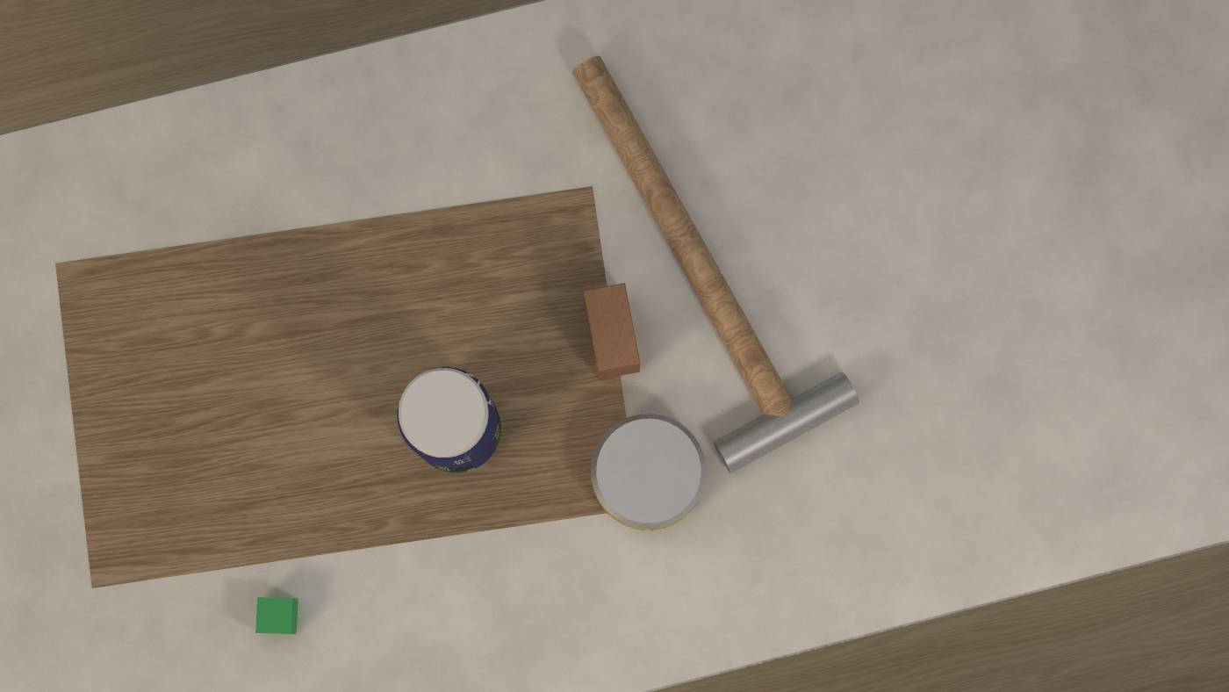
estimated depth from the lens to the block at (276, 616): 154 cm
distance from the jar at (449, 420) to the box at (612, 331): 15 cm
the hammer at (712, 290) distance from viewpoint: 157 cm
